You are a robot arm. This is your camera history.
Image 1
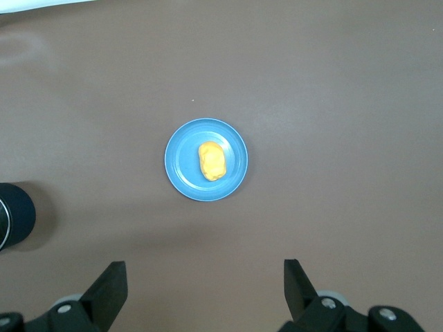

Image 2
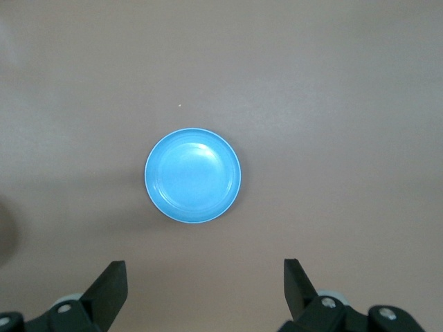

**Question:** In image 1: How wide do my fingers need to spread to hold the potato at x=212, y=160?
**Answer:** approximately 6.0 cm

